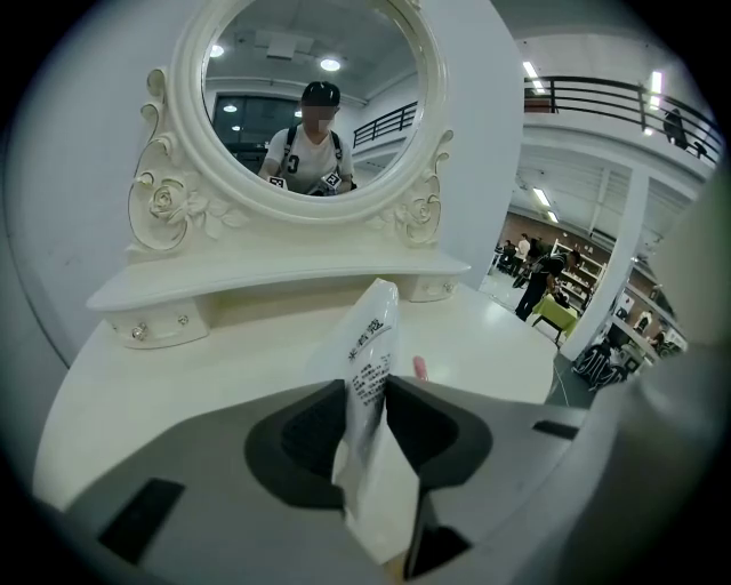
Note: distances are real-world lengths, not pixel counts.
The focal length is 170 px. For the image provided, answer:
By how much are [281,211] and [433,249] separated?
402mm

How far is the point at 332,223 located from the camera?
0.310 meters

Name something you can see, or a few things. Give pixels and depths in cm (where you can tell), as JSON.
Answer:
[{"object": "mirror", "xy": [310, 104]}, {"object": "white printed sachet", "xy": [374, 344], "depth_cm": 11.0}]

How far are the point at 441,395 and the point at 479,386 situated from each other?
0.652ft

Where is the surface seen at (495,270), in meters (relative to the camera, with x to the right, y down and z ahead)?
(4.130, -0.753, 4.629)

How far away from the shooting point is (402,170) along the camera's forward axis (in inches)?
12.71

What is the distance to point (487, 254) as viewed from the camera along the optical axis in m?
0.730

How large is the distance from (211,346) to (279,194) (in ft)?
0.829

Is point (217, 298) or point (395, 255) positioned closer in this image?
point (217, 298)

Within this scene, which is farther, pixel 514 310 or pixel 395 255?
pixel 514 310

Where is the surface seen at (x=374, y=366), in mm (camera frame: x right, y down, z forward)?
(6, 45, 103)

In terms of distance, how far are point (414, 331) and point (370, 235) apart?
8.86 inches

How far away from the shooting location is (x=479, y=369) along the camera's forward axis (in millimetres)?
226

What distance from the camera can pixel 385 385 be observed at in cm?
9.8

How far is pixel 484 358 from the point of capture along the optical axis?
0.249 m

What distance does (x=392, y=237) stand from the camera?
0.401 metres

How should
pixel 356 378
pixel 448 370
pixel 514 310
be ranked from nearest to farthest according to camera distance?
pixel 356 378, pixel 448 370, pixel 514 310

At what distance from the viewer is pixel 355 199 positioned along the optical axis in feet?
1.007
